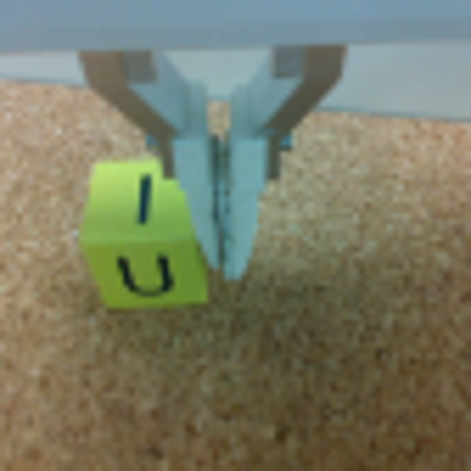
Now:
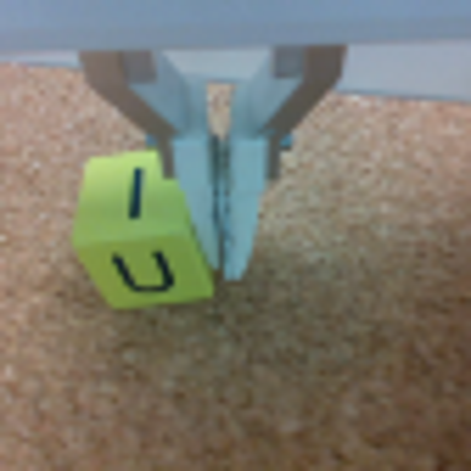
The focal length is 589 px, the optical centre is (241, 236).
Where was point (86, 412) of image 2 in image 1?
out of view
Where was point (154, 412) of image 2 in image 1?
[21, 400]
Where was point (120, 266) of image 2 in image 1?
moved
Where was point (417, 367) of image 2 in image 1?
[273, 349]
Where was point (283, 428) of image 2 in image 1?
[144, 409]
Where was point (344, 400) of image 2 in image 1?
[203, 381]
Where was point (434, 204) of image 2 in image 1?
[302, 202]
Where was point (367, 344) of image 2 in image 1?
[229, 330]
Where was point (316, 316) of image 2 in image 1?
[185, 306]
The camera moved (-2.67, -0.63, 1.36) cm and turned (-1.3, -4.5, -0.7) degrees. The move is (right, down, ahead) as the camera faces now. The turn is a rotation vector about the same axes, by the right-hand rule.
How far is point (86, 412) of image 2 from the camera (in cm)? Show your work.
Match in image 1: out of view, so can't triangulate
Depth by eye ≈ 16.9 cm
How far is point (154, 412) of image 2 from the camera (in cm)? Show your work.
Match in image 1: (21, 400)
Lens distortion: small
Corrected for the turn = (21, 400) rotated by (1.3, 4.5, 0.7) degrees = (72, 379)
Parallax in x = 72 − 154 = -82 px
Pixels from centre = 72 − 241 = -169 px
Depth = (focal length × move right − pixels from centre × move ahead) / parallax = (589 × (-2.67) − (-169) × 1.36) / (-82) = (-1572.63 − (-229.84)) / (-82) = -1342.79 / (-82) = 16.4 cm
